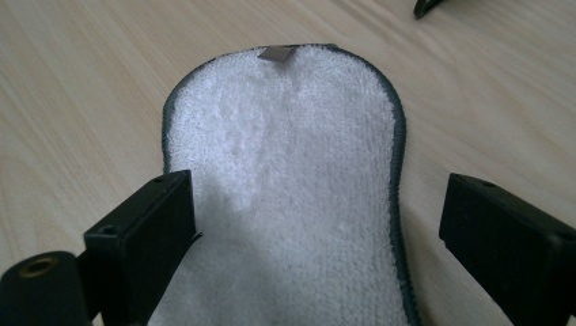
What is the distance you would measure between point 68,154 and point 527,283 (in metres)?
0.171

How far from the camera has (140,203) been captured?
70mm

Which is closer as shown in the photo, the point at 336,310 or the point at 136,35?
the point at 336,310

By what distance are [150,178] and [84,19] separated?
0.111 meters

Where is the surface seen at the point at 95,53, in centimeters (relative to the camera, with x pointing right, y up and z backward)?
(-10.2, 5.8, -15.6)

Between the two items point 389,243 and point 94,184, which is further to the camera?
point 94,184

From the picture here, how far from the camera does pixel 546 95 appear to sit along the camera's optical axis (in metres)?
0.127

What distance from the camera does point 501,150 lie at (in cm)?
12.0

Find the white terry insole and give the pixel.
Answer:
(292, 184)

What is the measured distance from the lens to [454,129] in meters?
0.125

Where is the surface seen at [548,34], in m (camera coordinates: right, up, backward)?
(0.123, 0.060, -0.138)

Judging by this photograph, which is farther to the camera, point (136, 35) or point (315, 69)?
point (136, 35)

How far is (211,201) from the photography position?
105 millimetres

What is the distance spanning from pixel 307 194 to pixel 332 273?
0.098 feet

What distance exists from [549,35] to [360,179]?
0.385 feet

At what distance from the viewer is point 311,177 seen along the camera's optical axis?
0.118 metres

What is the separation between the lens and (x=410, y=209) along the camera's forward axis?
0.114m

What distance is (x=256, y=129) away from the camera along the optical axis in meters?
0.126
